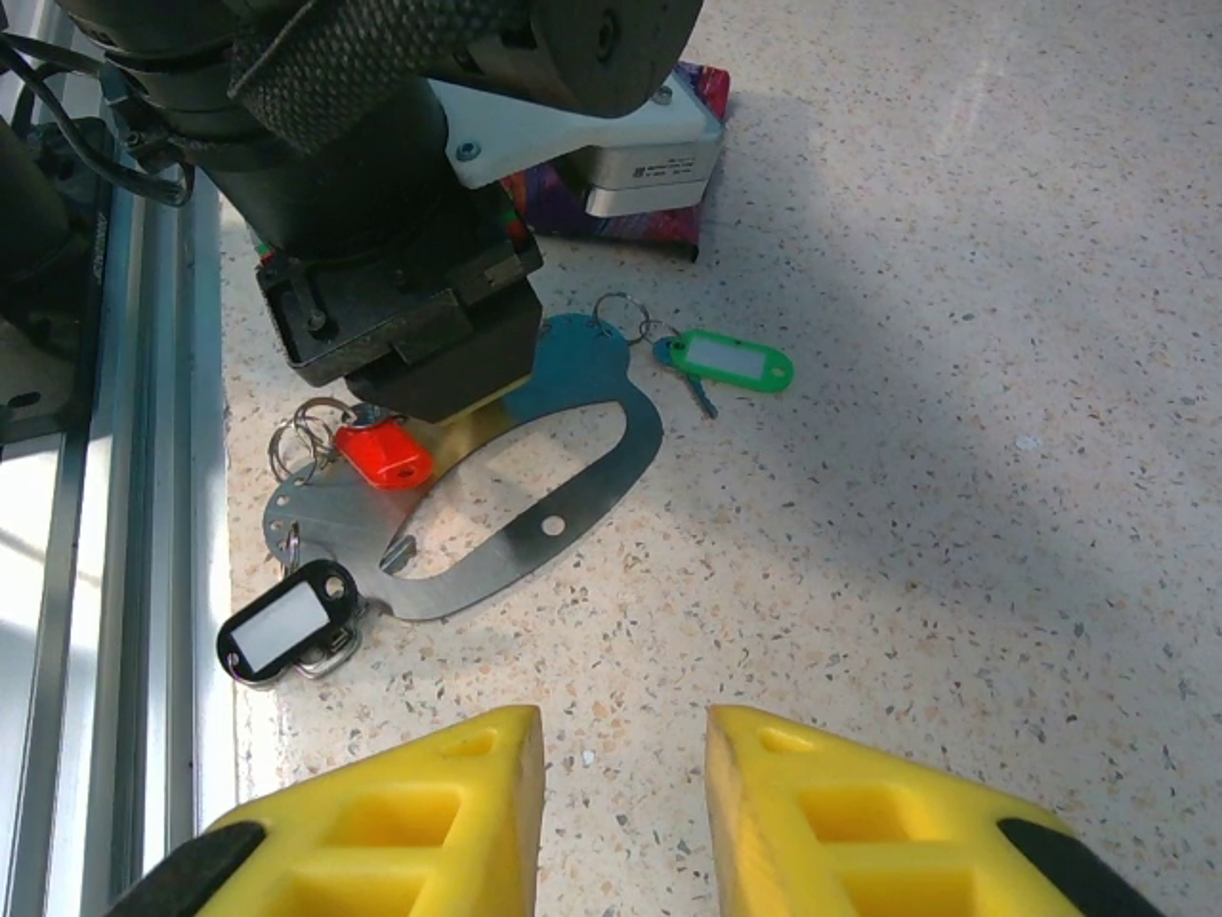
Question: In the camera image, is it false that the green tag near (724, 362) isn't on the black tag near (289, 619)'s right?
Answer: yes

Question: To slide the black tag near (289, 619) away from the green tag near (724, 362), which way should I push it, left or right, from the camera's view?
Answer: left

